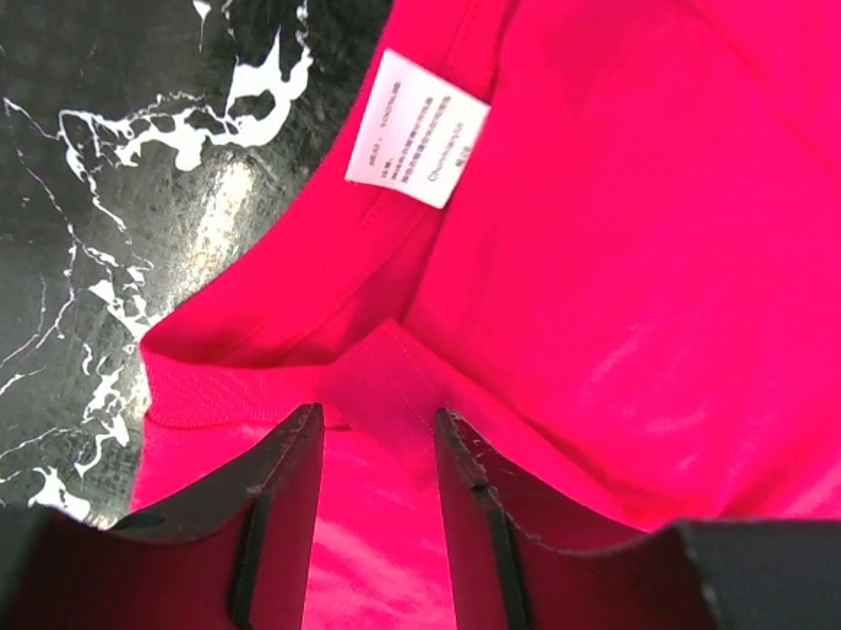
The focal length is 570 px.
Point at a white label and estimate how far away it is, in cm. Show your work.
Position in the image: (420, 126)
Edges: (400, 190), (438, 77)
Size in the image = sqrt((438 - 400)^2 + (190 - 77)^2) = 119 px
Real size ≈ 2.7 cm
Distance = focal length * real size / size in the image = 570 * 2.7 / 119 = 12.9 cm
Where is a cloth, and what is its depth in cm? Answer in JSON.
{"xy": [620, 297], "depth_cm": 14.9}
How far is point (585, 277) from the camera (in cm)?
14.7
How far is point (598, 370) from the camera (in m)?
0.155
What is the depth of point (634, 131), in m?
0.136
